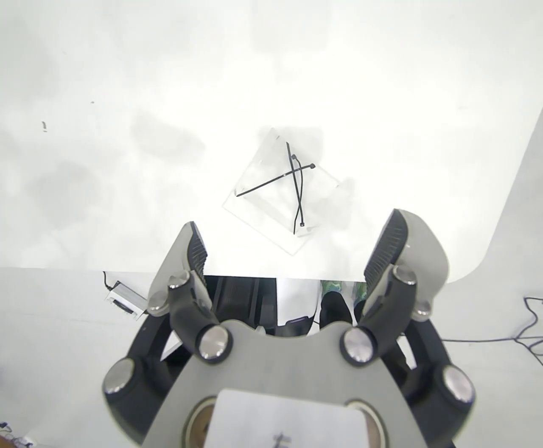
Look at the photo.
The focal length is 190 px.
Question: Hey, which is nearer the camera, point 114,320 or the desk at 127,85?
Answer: The desk at 127,85

